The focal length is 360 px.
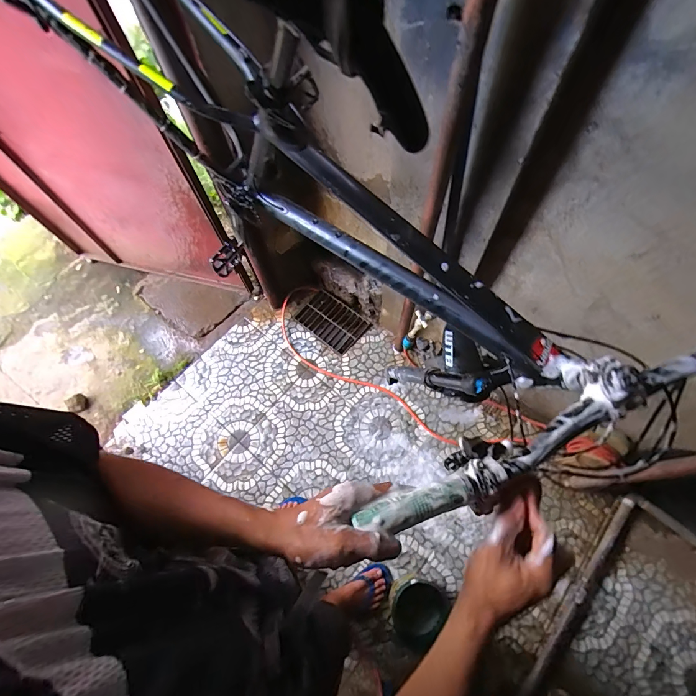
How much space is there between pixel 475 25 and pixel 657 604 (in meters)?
1.658

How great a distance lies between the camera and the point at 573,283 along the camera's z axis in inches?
34.53

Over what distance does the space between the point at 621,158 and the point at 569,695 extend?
1.408 metres

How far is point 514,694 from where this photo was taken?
1.087 meters

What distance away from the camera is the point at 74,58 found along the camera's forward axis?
77.9cm

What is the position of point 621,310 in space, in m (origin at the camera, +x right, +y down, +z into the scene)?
(0.632, -0.087, 0.840)

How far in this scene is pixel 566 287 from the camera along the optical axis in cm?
89.8

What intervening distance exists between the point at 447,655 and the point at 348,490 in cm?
18.3

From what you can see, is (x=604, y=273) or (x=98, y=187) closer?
(x=604, y=273)

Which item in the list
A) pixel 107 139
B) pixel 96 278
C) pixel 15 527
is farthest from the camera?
pixel 96 278

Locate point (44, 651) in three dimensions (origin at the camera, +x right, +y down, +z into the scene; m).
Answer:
(-0.143, 0.143, 0.171)

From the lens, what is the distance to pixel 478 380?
65.0 cm

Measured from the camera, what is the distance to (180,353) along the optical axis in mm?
1628

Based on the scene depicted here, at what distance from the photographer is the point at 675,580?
47.16 inches

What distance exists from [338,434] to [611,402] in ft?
3.577

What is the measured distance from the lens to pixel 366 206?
545 millimetres

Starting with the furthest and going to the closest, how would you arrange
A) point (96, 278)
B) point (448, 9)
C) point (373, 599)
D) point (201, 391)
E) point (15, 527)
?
point (96, 278) → point (201, 391) → point (373, 599) → point (448, 9) → point (15, 527)

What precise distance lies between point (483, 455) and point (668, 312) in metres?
0.645

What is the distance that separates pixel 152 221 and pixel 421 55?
1134 mm

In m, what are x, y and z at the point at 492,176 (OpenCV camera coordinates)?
(0.285, -0.338, 0.716)

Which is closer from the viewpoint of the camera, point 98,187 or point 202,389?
point 98,187

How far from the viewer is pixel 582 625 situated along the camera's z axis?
115.7 centimetres

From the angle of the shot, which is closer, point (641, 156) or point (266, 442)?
point (641, 156)
